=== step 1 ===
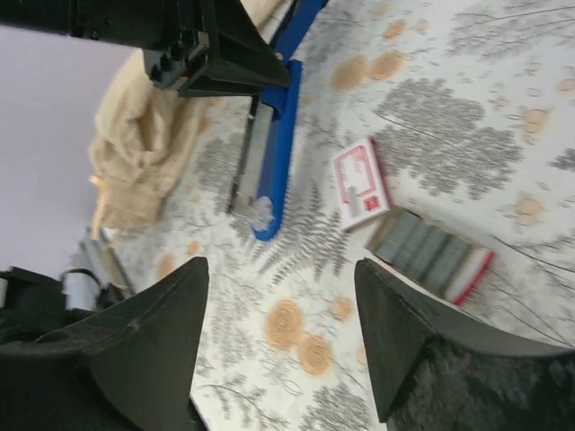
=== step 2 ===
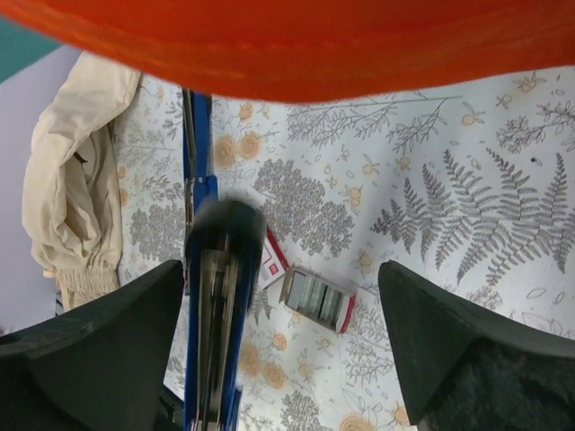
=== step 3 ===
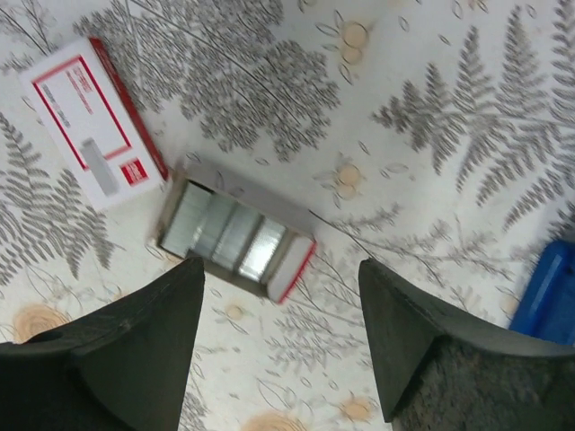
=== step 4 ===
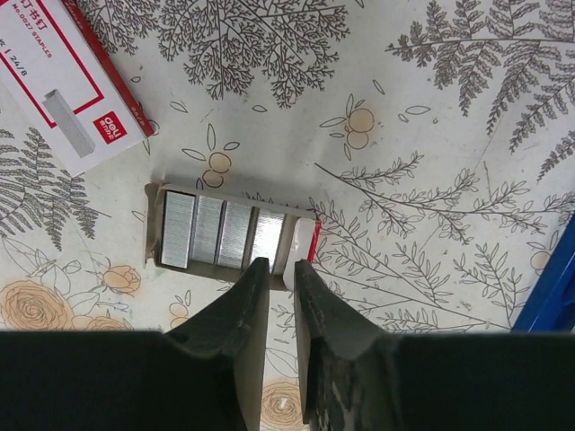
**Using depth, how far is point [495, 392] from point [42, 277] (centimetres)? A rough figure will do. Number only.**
22

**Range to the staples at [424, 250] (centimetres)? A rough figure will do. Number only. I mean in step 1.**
25

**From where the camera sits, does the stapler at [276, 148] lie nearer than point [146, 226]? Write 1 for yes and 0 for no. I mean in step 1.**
1

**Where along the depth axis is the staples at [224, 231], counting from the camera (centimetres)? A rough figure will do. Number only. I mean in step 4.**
17

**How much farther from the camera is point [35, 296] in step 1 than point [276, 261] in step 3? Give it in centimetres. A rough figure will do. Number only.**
20

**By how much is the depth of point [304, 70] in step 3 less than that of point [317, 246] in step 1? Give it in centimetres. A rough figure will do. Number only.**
15

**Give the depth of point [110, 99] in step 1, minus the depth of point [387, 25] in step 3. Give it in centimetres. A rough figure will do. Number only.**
35

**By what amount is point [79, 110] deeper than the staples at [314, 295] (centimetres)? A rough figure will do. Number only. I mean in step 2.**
19

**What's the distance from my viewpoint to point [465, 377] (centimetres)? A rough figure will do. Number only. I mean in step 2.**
8

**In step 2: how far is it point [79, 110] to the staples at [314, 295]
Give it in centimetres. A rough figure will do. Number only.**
45

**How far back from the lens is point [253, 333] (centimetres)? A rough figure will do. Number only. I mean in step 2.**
43

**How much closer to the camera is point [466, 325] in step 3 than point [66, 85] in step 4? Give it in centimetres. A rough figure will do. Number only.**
6

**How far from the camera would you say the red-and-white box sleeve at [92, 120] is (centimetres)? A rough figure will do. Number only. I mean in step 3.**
17

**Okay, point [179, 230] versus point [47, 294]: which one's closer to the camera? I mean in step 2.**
point [179, 230]

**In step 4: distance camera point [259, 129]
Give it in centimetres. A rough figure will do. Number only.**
16

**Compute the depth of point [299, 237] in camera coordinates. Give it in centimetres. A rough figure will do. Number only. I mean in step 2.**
39

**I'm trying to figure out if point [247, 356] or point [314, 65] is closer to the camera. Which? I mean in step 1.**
point [247, 356]

